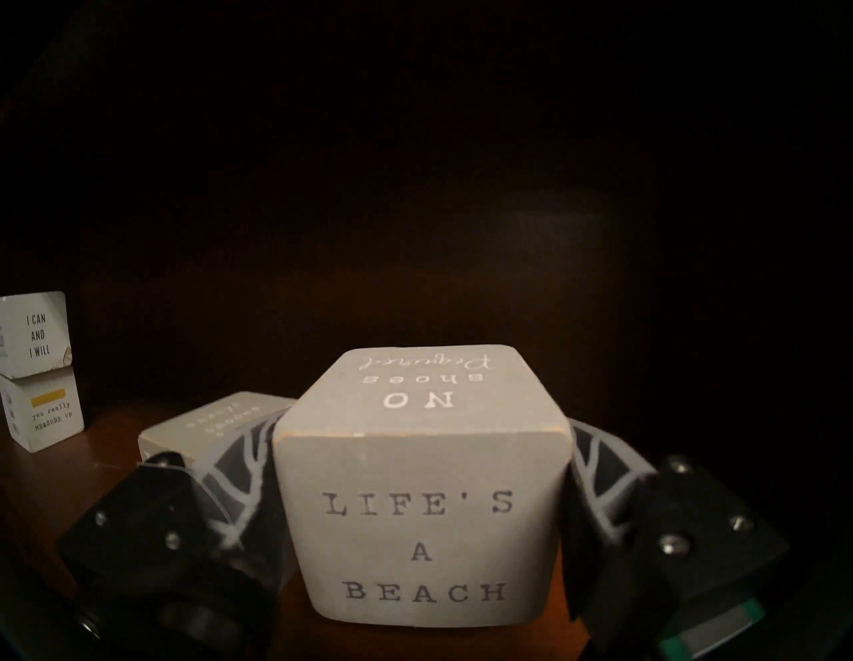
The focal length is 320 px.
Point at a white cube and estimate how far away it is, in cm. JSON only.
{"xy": [422, 460], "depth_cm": 7.6}
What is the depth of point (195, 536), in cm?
5.0
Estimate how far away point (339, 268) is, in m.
0.353
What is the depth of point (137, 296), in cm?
43.7
